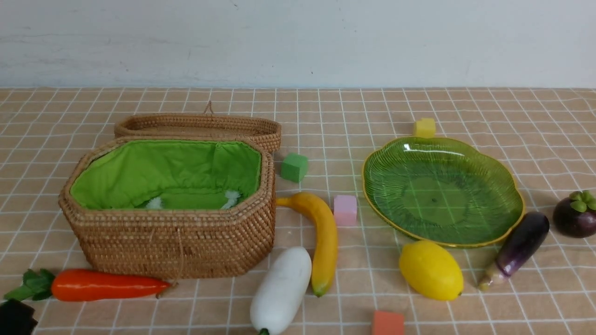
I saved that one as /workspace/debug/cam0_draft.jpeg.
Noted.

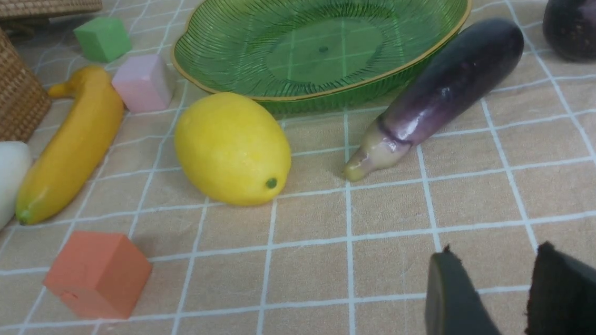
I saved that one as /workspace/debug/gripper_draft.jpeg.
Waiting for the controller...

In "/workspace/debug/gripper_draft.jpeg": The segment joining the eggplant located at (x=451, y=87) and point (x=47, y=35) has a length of 52 cm.
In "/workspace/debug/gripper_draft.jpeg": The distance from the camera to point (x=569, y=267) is 10 cm.
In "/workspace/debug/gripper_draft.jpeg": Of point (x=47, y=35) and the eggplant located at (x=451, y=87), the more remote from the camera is point (x=47, y=35).
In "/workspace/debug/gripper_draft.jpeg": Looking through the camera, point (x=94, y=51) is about 51 cm away.
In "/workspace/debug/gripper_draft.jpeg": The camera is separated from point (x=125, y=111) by 44 cm.
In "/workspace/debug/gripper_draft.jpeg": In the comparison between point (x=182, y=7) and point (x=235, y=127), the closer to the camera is point (x=235, y=127).
